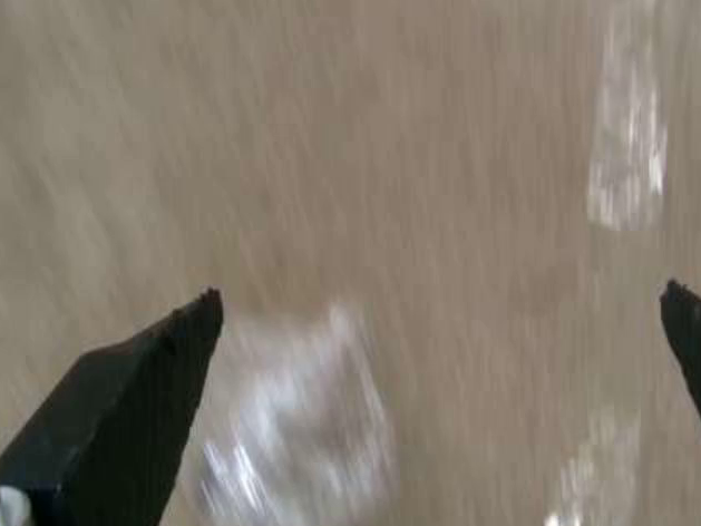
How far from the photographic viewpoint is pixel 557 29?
379 mm

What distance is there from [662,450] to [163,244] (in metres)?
0.340

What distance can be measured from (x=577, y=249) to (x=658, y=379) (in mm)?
77

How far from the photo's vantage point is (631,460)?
0.297 metres

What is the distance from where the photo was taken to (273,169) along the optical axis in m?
0.392

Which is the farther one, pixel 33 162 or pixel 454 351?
pixel 33 162

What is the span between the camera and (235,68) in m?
0.420

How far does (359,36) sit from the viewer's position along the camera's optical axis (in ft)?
1.337

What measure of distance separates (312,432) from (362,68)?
0.649 ft

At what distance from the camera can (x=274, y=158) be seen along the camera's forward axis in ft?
1.292

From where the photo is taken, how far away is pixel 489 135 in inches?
14.46

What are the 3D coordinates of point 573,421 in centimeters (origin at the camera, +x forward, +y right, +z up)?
(30.9, 13.4, -7.1)

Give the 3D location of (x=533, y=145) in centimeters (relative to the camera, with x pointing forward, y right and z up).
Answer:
(36.0, 12.4, 5.9)

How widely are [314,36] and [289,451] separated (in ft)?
0.749

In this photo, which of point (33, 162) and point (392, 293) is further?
point (33, 162)

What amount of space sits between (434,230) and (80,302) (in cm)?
24.8

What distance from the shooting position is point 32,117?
1.454ft

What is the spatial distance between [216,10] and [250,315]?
18.9cm

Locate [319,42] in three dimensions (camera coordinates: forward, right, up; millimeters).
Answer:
(412, -22, 121)

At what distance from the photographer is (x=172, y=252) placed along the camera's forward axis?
1.279 ft
